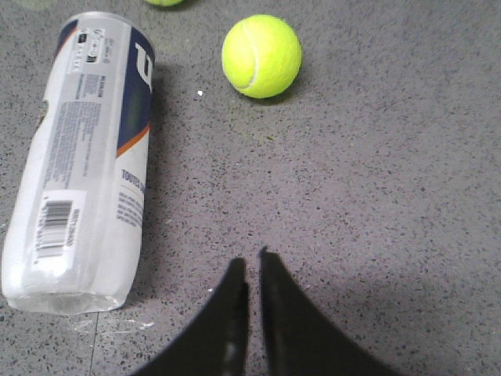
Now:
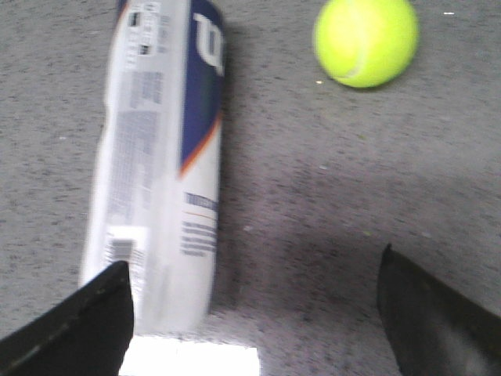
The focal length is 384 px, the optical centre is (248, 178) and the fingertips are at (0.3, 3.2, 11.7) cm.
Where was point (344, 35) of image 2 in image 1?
[240, 49]
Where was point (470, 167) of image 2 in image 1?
[361, 152]
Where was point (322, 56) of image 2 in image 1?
[227, 72]
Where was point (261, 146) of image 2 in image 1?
[180, 152]
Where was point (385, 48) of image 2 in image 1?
[274, 56]
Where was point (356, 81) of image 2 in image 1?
[257, 89]
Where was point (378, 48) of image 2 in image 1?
[269, 56]
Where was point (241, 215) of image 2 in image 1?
[162, 211]
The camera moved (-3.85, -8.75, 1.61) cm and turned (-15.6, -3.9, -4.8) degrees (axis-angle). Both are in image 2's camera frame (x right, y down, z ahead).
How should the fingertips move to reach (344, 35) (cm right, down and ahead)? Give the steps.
Same point in image 1: (240, 49)
Lens distortion: small
With the camera's turn undone = (240, 49) rotated by (15.6, 3.9, 4.8) degrees = (284, -82)
Shift in y = -82 - 35 = -117 px
Pixels from centre = -82 - 178 = -260 px
Depth = (focal length * move down - pixels from centre * move ahead) / shift = (384 * (-8.75) - (-260) * 1.61) / (-117) = (-3360 - (-418.6)) / (-117) = -2941.4 / (-117) = 25.1 cm
Right of the camera = (x - centre x) * depth / focal length = (344 - 248) * 25.1 / 384 = 6.3 cm
Down from the camera = (y - centre y) * depth / focal length = (35 - 178) * 25.1 / 384 = -9.3 cm
Offset = (right, down, depth) - fingertips = (6.3, -9.3, 25.1) - (0.3, 3.2, 11.7) = (6.0, -12.5, 13.4) cm
Between the fingers? no
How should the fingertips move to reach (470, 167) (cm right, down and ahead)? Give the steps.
Same point in image 1: (361, 152)
Lens distortion: small
With the camera's turn undone = (361, 152) rotated by (15.6, 3.9, 4.8) degrees = (404, 52)
Shift in y = 52 - 167 = -115 px
Pixels from centre = 52 - 178 = -126 px
Depth = (focal length * move down - pixels from centre * move ahead) / shift = (384 * (-8.75) - (-126) * 1.61) / (-115) = (-3360 - (-202.86)) / (-115) = -3157.14 / (-115) = 27.5 cm
Right of the camera: about 15.7 cm
Down from the camera: about -0.8 cm
Offset = (right, down, depth) - fingertips = (15.7, -0.8, 27.5) - (0.3, 3.2, 11.7) = (15.4, -4.0, 15.8) cm
Between the fingers? no
